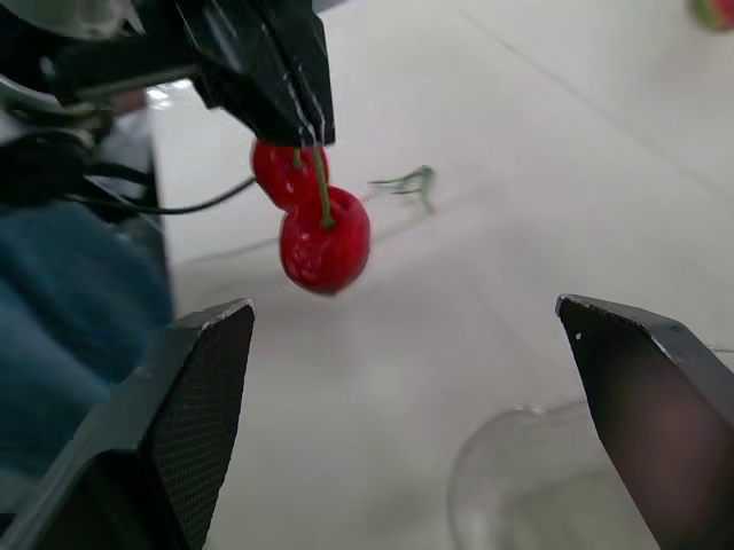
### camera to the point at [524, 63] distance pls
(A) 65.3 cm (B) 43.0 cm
B

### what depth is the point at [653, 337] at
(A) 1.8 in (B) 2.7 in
B

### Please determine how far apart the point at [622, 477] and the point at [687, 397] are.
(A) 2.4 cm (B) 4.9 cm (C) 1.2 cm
A

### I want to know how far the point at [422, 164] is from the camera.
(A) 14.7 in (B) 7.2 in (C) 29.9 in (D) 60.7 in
A

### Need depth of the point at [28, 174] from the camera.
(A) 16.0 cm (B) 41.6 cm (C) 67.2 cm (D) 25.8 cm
D

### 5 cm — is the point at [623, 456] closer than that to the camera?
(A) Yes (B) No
B

